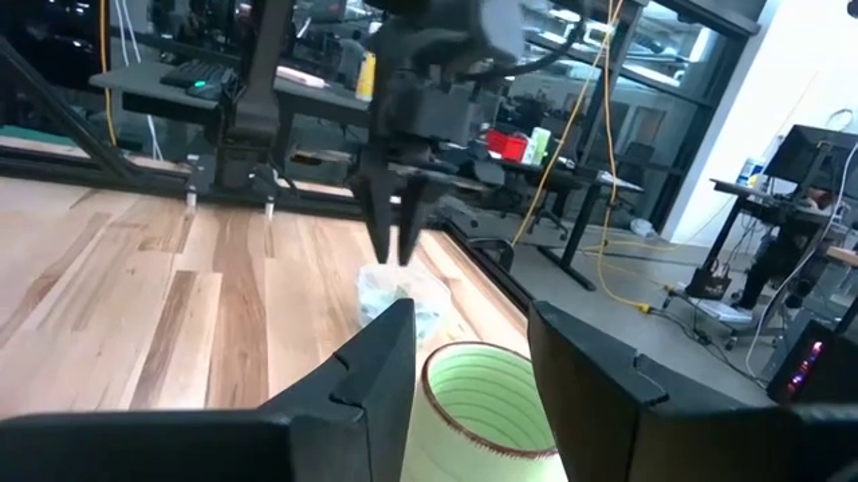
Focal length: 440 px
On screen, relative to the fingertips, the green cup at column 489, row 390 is lower.
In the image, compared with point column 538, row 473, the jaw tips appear higher.
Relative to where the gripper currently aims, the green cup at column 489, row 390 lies 2.1 centimetres to the right and 12.4 centimetres down.
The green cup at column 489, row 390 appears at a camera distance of 26.7 centimetres.
